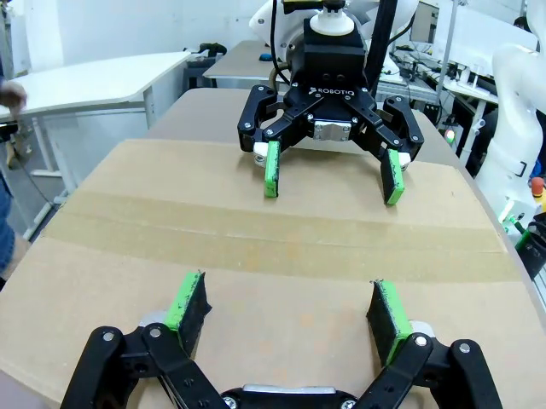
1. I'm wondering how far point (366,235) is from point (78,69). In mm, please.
1419 mm
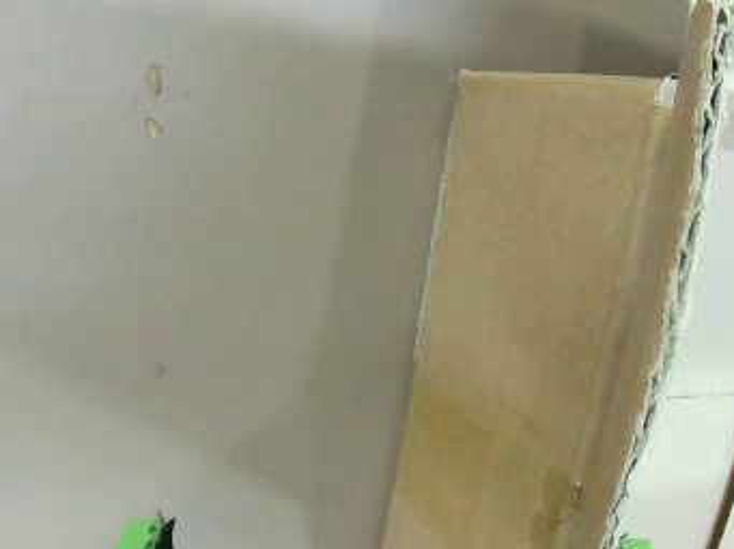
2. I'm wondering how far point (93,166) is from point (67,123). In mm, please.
16 mm
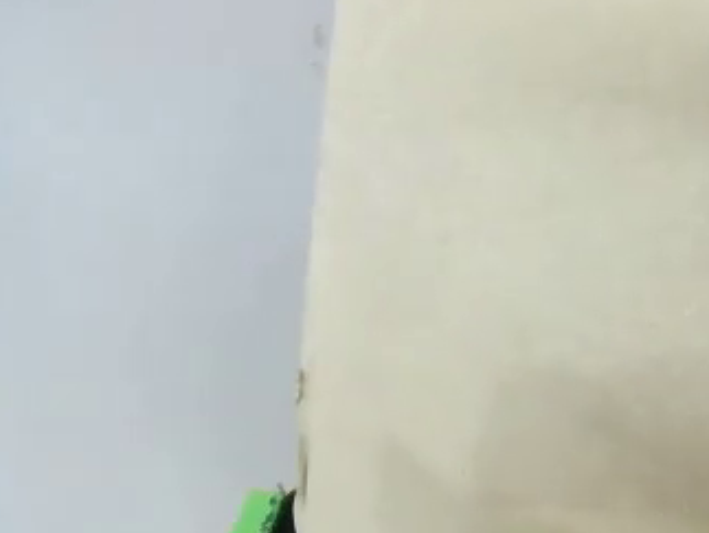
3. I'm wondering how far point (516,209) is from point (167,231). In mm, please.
260 mm
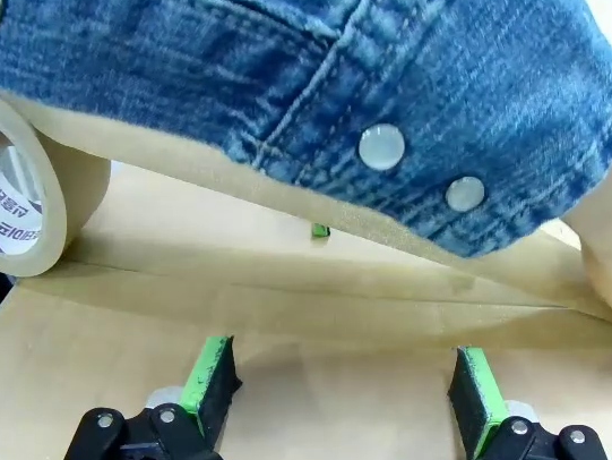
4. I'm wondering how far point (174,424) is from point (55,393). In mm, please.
81 mm
